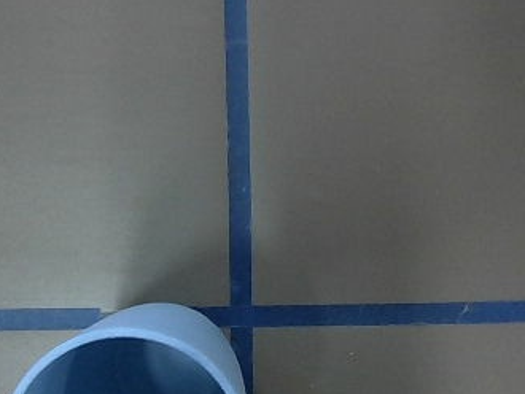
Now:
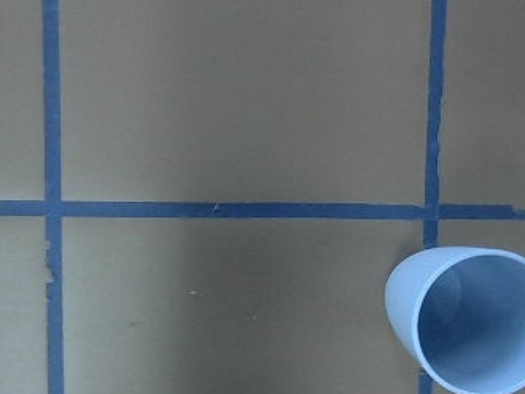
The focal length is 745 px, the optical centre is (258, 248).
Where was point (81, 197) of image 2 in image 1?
[280, 300]
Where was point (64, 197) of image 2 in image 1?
[256, 301]
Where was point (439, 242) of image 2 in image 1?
out of view
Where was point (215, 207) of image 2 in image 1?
[466, 309]
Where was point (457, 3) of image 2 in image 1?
out of view
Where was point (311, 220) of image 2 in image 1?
out of view
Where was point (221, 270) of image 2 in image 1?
out of view
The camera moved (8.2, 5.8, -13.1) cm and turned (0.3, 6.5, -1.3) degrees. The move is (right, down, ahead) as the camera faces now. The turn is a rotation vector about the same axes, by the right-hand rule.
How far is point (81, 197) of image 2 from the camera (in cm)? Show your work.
Match in image 1: (280, 300)
Lens distortion: small
Without the rotation = (280, 300) rotated by (-0.3, -6.5, 1.3) degrees = (194, 304)
Disparity in x = 194 − 81 = 113 px
Pixels from centre = 194 − 258 = -64 px
Depth = (focal length × move right − pixels from centre × move ahead) ÷ disparity = (745 × 8.2 − (-64) × (-13.1)) ÷ 113 = (6109 − 838.4) ÷ 113 = 5270.6 ÷ 113 = 46.6 cm
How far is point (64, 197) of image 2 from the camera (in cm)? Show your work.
Match in image 1: (256, 301)
Lens distortion: small
Without the rotation = (256, 301) rotated by (-0.3, -6.5, 1.3) degrees = (170, 304)
Disparity in y = 304 − 197 = 107 px
Pixels from centre = 304 − 248 = 56 px
Depth = (focal length × move down − pixels from centre × move ahead) ÷ disparity = (745 × 5.8 − 56 × (-13.1)) ÷ 107 = (4321 − (-733.6)) ÷ 107 = 5054.6 ÷ 107 = 47.2 cm
